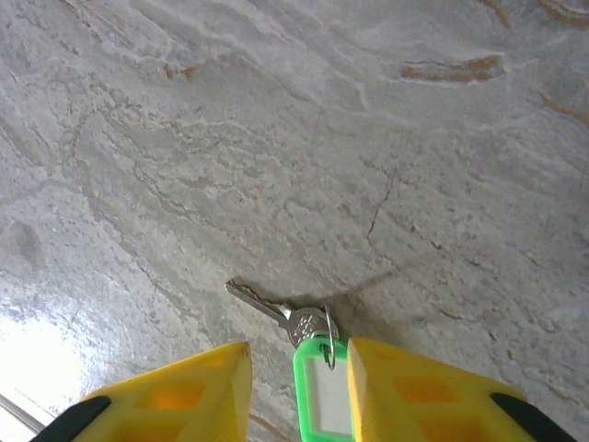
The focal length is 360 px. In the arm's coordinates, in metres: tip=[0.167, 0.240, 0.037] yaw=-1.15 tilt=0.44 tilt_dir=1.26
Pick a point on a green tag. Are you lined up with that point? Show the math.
Green tag: pixel (322, 401)
Spot straight below the gripper: (323, 320)
Gap right in the picture ≈ 0.000 m
Gap up in the picture ≈ -0.030 m
Picture right, in the arm's axes = (cos(yaw), sin(yaw)) = (cos(-1.15), sin(-1.15)) = (0.408, -0.913)
Picture up, in the arm's axes = (-sin(yaw), cos(yaw)) = (0.913, 0.408)
Move = gap right · picture right + gap up · picture up = 0.000 · (0.408, -0.913) + (-0.030) · (0.913, 0.408) = (-0.027, -0.012) m
Goal = tip + move = (0.167, 0.240) + (-0.027, -0.012) = (0.140, 0.228) m
Length of the move = √((-0.027)² + (-0.012)²) = 0.030 m
Lined up (within 0.02 m)? 0.030 ≥ 0.02, so no
